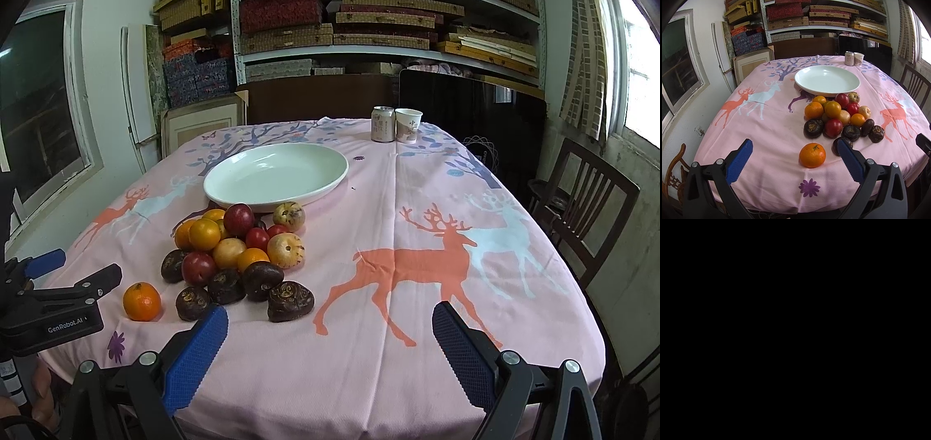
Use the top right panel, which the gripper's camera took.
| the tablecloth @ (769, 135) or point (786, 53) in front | the tablecloth @ (769, 135) |
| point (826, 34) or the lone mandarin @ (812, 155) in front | the lone mandarin @ (812, 155) |
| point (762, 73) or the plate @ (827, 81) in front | the plate @ (827, 81) |
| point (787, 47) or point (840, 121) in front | point (840, 121) |
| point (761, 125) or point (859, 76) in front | point (761, 125) |
